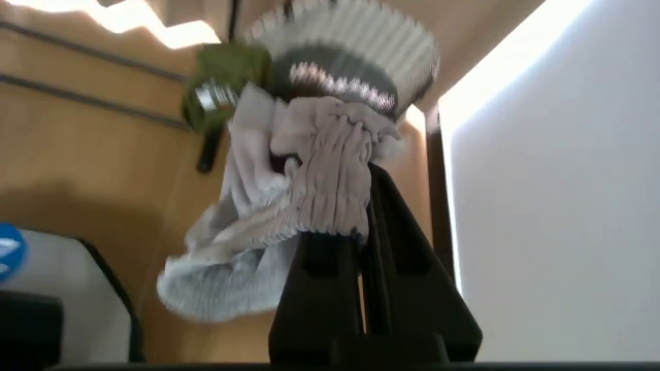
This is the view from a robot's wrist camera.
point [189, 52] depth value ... 102cm.
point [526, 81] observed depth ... 99cm.
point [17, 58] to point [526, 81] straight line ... 139cm.
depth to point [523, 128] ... 96cm.
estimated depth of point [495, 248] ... 95cm.
